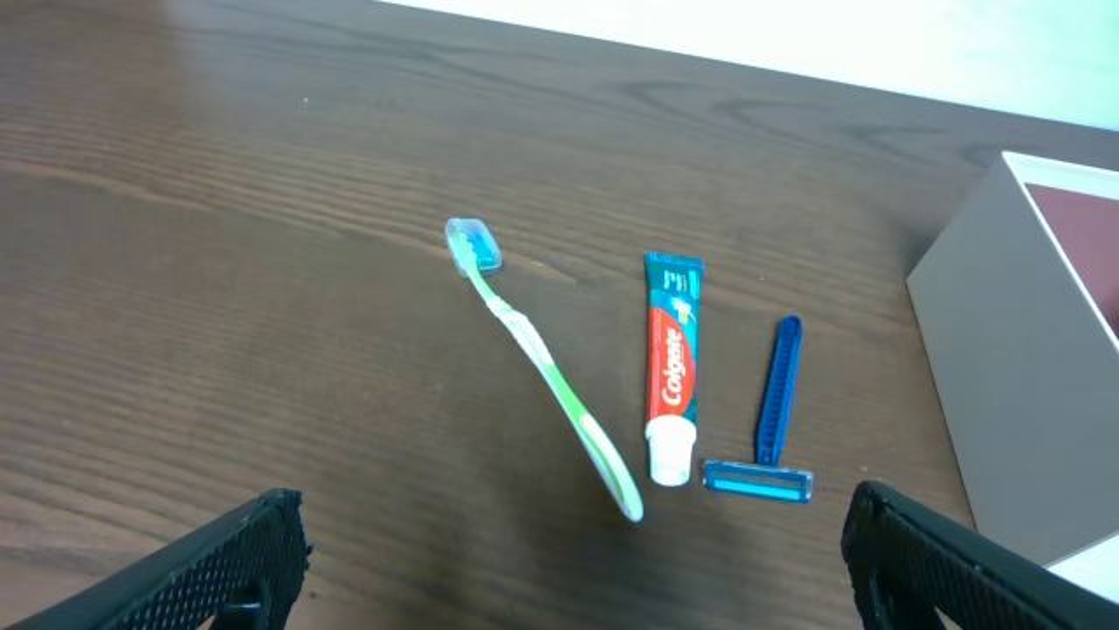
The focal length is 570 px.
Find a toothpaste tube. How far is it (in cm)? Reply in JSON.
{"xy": [674, 272], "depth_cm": 31.7}
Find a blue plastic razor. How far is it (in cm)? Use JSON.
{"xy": [759, 480], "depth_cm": 24.2}
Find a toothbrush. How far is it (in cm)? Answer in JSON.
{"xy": [472, 244], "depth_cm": 31.8}
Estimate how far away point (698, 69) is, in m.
0.534
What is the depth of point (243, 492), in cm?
22.3
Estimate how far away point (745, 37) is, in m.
0.540
